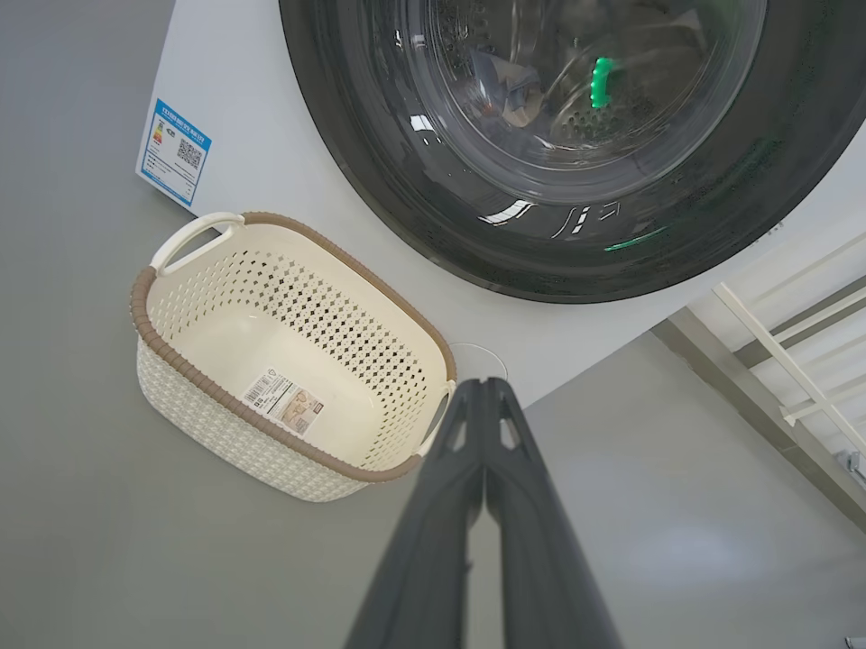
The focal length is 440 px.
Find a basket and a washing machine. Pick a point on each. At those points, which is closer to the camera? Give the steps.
Basket: pixel (294, 363), depth ≈ 51.3 cm
Washing machine: pixel (555, 154), depth ≈ 41.9 cm
Depths: 41.9 < 51.3
Answer: washing machine
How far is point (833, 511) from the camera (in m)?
1.529
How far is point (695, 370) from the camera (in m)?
1.426
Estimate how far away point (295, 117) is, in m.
0.418
